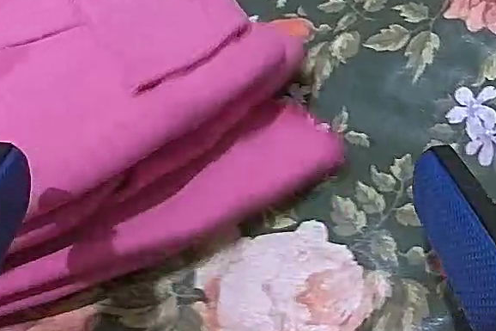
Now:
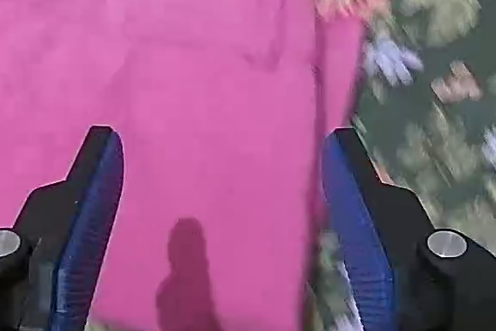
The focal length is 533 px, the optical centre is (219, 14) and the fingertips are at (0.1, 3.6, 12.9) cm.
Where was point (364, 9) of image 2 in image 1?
out of view
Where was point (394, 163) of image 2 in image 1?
[317, 14]
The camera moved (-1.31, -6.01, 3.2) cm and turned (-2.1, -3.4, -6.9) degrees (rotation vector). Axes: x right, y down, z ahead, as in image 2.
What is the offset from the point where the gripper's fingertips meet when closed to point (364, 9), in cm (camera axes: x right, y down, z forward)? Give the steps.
Match in image 1: out of view, so can't triangulate
Depth ≈ 25.1 cm
Right of the camera ≈ 7.0 cm
Down from the camera ≈ -0.2 cm
Offset = (right, down, depth) - fingertips = (7.0, -0.2, 25.1) - (0.1, 3.6, 12.9) = (6.9, -3.8, 12.2) cm
Between the fingers? no
